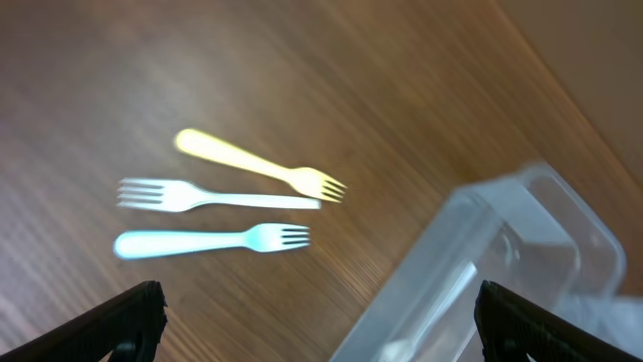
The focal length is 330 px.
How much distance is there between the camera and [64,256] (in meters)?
0.258

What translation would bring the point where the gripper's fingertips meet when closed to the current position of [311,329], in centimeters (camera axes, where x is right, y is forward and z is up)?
(-0.8, 20.9, -10.4)

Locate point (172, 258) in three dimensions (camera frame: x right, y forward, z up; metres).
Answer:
(-0.128, 0.279, -0.066)

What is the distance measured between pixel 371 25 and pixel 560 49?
0.242m

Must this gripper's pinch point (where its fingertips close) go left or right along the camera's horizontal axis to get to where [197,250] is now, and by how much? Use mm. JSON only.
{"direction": "left", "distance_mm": 108}

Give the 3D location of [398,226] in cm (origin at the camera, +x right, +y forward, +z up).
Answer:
(8.0, 34.1, -4.7)

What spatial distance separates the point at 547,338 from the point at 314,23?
344 millimetres

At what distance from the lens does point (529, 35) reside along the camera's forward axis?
0.411 metres

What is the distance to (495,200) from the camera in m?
0.347

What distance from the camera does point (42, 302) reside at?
0.822 feet

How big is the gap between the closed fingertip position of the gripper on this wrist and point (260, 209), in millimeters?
216

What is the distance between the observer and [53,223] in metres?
0.258

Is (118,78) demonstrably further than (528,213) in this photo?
No

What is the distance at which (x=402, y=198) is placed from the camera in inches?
13.63

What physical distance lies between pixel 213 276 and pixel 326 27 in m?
0.272

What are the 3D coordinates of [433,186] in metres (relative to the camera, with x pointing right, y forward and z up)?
(0.123, 0.358, -0.005)

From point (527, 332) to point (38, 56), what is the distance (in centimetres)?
37.0

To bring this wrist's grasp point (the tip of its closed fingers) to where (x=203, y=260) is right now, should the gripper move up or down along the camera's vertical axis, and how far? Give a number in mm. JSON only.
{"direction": "down", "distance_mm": 35}

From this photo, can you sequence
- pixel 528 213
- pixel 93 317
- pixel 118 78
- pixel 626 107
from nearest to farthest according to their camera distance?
1. pixel 93 317
2. pixel 118 78
3. pixel 528 213
4. pixel 626 107

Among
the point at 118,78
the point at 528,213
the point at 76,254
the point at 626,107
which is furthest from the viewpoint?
the point at 626,107

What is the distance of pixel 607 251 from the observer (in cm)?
28.8

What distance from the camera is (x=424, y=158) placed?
35.9cm

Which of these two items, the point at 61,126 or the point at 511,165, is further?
the point at 511,165

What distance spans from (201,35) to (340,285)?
0.273 m

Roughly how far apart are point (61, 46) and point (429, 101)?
0.357 m

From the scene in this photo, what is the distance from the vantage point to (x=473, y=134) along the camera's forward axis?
15.01 inches
